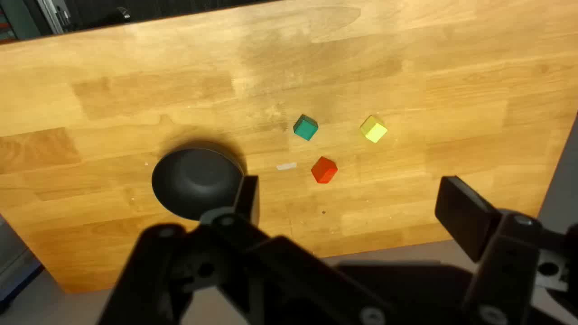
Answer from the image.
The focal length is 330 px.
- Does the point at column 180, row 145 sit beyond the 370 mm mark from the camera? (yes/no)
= Yes.
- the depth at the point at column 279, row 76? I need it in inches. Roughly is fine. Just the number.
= 23
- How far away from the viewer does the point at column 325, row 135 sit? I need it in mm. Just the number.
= 636
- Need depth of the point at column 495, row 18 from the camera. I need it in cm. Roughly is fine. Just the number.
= 55
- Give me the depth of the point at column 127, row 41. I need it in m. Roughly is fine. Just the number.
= 0.53
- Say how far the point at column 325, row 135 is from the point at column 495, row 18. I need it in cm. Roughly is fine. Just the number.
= 34
